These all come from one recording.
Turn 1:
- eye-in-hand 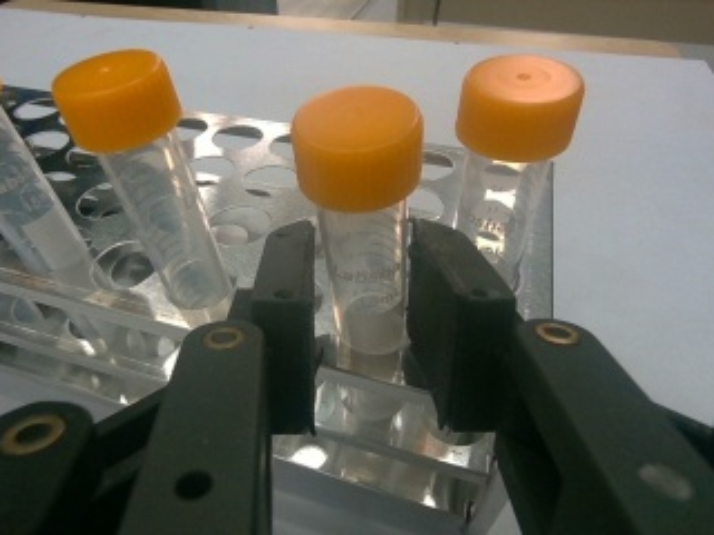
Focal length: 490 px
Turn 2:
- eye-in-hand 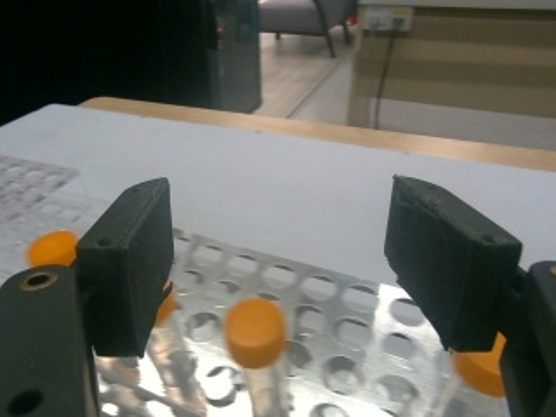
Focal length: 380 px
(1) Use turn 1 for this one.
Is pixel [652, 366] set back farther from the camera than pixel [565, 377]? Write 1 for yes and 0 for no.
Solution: 1
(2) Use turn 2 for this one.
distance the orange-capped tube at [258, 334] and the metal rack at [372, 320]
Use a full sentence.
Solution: The distance from the orange-capped tube at [258, 334] to the metal rack at [372, 320] is 3.6 inches.
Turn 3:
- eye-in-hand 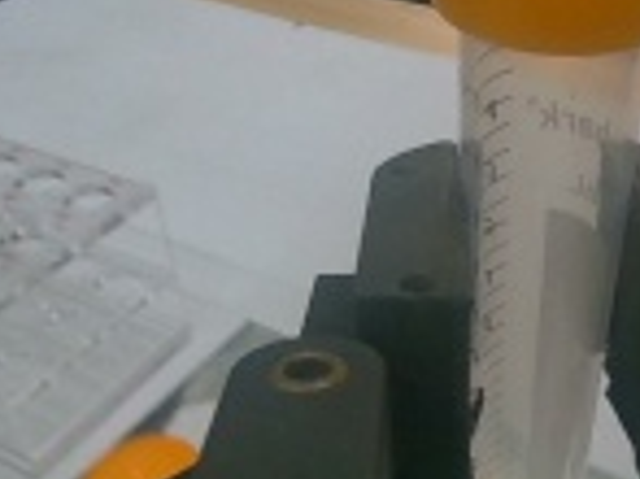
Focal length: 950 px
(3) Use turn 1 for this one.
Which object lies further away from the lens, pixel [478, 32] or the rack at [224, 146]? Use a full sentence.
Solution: Of pixel [478, 32] and the rack at [224, 146], the one farther from the camera is pixel [478, 32].
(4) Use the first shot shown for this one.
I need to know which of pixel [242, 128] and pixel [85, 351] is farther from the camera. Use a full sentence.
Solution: Ranking pixel [242, 128] and pixel [85, 351] by depth, the farther comes out as pixel [242, 128].
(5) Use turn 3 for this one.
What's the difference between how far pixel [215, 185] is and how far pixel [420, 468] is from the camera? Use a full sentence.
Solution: Taking pixel [420, 468] as the reference, pixel [215, 185] is farther away by 15.3 inches.
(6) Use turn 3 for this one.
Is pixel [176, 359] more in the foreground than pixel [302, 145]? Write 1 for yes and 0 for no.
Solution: 1
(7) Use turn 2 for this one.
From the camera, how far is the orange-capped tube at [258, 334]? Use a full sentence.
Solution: The orange-capped tube at [258, 334] sits 4.6 inches from the camera.
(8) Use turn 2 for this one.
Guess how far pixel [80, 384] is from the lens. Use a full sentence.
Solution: The distance between the camera and pixel [80, 384] comes out to 1.8 inches.
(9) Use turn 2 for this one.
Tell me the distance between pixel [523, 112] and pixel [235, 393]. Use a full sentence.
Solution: Going straight from pixel [523, 112] to pixel [235, 393] covers 63.0 inches.
